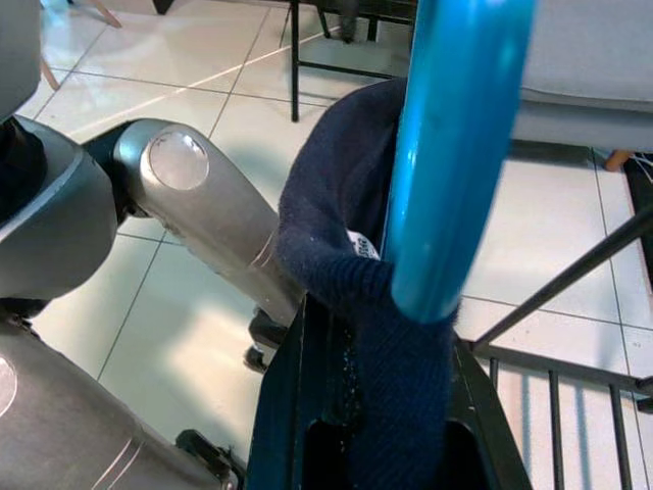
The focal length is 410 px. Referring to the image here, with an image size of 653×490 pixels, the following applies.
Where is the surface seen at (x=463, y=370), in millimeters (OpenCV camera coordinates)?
(25, 23, 73)

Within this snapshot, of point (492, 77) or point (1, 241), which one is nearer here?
point (492, 77)

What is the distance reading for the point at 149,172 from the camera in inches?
12.72

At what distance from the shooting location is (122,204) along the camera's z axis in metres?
0.350

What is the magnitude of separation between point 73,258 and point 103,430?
0.127 m

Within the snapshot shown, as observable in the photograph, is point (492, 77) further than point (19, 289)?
No

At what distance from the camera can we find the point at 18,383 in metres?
0.259

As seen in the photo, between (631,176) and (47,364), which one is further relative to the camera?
(631,176)

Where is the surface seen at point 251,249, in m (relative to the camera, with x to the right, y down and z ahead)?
(-0.071, 0.009, 0.395)

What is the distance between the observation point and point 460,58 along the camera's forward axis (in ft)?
0.201

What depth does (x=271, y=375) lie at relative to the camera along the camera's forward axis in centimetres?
7.3

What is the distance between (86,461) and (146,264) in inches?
29.80

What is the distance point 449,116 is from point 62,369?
322mm

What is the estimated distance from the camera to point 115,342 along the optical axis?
0.886 m

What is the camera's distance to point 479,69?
61 mm

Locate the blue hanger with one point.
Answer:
[459, 152]

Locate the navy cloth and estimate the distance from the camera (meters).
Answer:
[378, 306], 0.061 meters

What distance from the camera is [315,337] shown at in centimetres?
7.0

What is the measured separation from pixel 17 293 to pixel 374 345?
28.7cm
